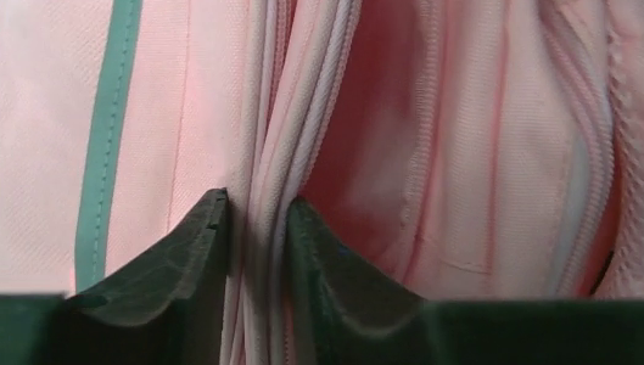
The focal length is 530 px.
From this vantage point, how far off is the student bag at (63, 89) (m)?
0.163 m.
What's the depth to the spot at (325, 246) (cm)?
10.4 cm.
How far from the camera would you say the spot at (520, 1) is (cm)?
15.5 cm.
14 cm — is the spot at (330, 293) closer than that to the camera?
Yes.
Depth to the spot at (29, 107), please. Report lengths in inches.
6.6 in.
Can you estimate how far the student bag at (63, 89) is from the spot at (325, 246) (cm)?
11.2 cm.
